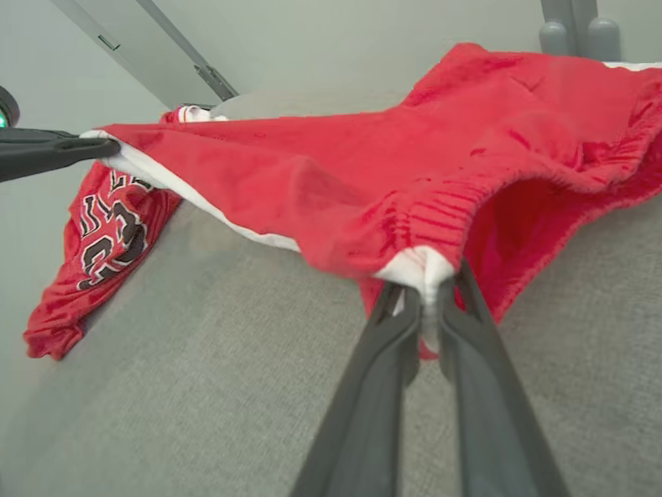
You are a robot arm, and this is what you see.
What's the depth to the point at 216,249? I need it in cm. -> 38.0cm.
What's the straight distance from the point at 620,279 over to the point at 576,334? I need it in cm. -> approx 3.5cm
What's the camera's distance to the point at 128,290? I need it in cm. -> 43.3cm or so.
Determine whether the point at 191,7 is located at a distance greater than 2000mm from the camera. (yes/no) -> No
